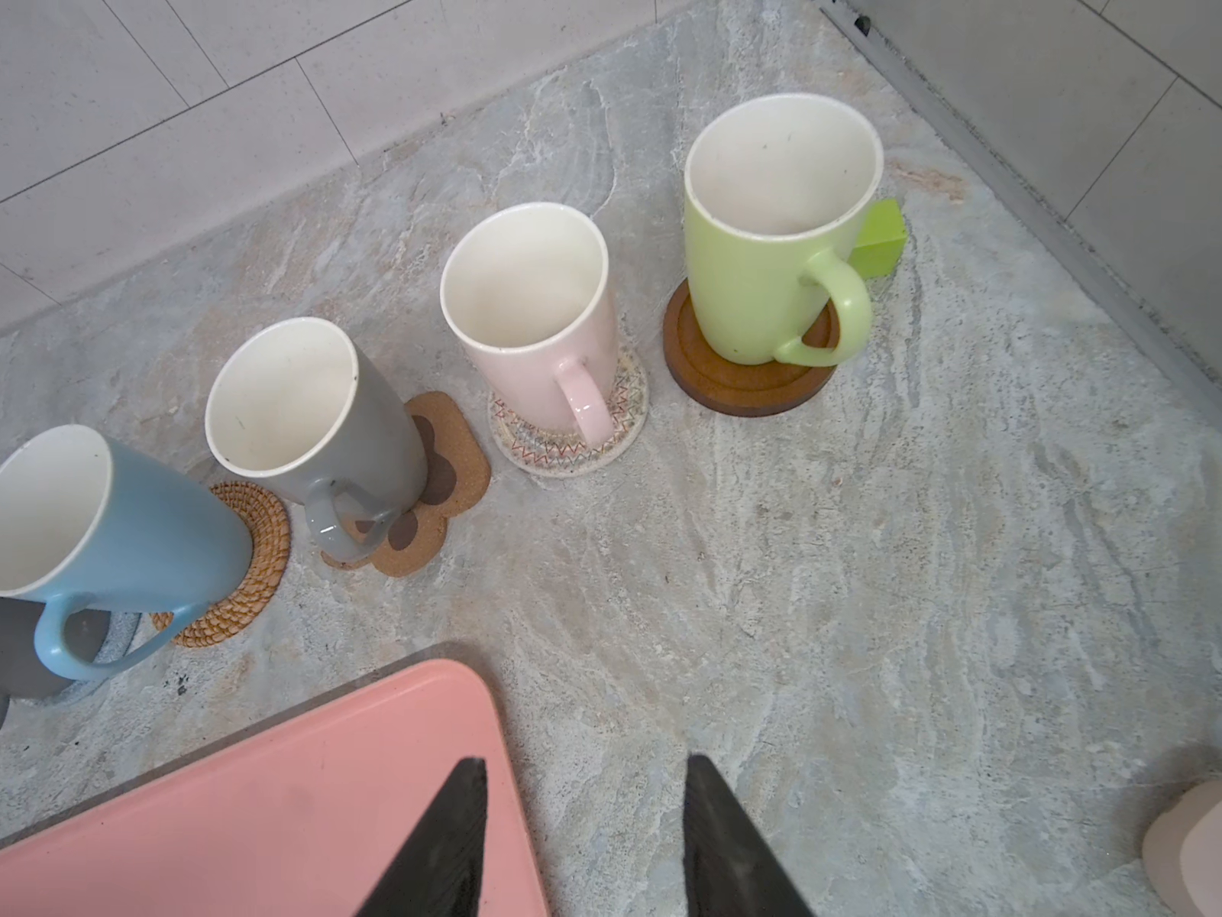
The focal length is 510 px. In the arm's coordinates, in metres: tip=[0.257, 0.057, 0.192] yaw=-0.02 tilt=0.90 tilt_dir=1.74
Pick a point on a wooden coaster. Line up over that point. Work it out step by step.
Wooden coaster: at (764, 390)
Going straight down, the gripper lands at: (662, 748)
Offset right in the picture ≈ 0.070 m
Offset up in the picture ≈ 0.180 m
Picture right, in the arm's axes = (cos(yaw), sin(yaw)) = (cos(-0.02), sin(-0.02)) = (1.000, -0.020)
Picture up, in the arm's axes = (-sin(yaw), cos(yaw)) = (0.020, 1.000)
Move = offset right × picture right + offset up × picture up = 0.070 × (1.000, -0.020) + 0.180 × (0.020, 1.000) = (0.074, 0.179) m
Target = tip + move = (0.257, 0.057) + (0.074, 0.179) = (0.331, 0.236) m
Distance to move = √(0.074² + 0.179²) = 0.194 m
Lined up before moving (within 0.02 m)? 0.194 ≥ 0.02, so no
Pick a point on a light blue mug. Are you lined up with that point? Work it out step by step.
Light blue mug: at (72, 513)
Going straight down, the gripper lands at: (662, 748)
Offset right in the picture ≈ -0.317 m
Offset up in the picture ≈ 0.109 m
Picture right, in the arm's axes = (cos(yaw), sin(yaw)) = (cos(-0.02), sin(-0.02)) = (1.000, -0.020)
Picture up, in the arm's axes = (-sin(yaw), cos(yaw)) = (0.020, 1.000)
Move = offset right × picture right + offset up × picture up = -0.317 × (1.000, -0.020) + 0.109 × (0.020, 1.000) = (-0.315, 0.115) m
Target = tip + move = (0.257, 0.057) + (-0.315, 0.115) = (-0.058, 0.172) m
Distance to move = √((-0.315)² + 0.115²) = 0.335 m
Lined up (within 0.02 m)? 0.335 ≥ 0.02, so no
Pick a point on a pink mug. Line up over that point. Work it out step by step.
Pink mug: at (525, 278)
Going straight down, the gripper lands at: (662, 748)
Offset right in the picture ≈ -0.055 m
Offset up in the picture ≈ 0.216 m
Picture right, in the arm's axes = (cos(yaw), sin(yaw)) = (cos(-0.02), sin(-0.02)) = (1.000, -0.020)
Picture up, in the arm's axes = (-sin(yaw), cos(yaw)) = (0.020, 1.000)
Move = offset right × picture right + offset up × picture up = -0.055 × (1.000, -0.020) + 0.216 × (0.020, 1.000) = (-0.051, 0.217) m
Target = tip + move = (0.257, 0.057) + (-0.051, 0.217) = (0.206, 0.274) m
Distance to move = √((-0.051)² + 0.217²) = 0.223 m
Lined up before moving (within 0.02 m)? 0.223 ≥ 0.02, so no
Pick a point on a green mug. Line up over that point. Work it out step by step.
Green mug: at (784, 163)
Going straight down, the gripper lands at: (662, 748)
Offset right in the picture ≈ 0.083 m
Offset up in the picture ≈ 0.254 m
Picture right, in the arm's axes = (cos(yaw), sin(yaw)) = (cos(-0.02), sin(-0.02)) = (1.000, -0.020)
Picture up, in the arm's axes = (-sin(yaw), cos(yaw)) = (0.020, 1.000)
Move = offset right × picture right + offset up × picture up = 0.083 × (1.000, -0.020) + 0.254 × (0.020, 1.000) = (0.088, 0.252) m
Target = tip + move = (0.257, 0.057) + (0.088, 0.252) = (0.345, 0.309) m
Distance to move = √(0.088² + 0.252²) = 0.267 m
Lined up before moving (within 0.02 m)? 0.267 ≥ 0.02, so no
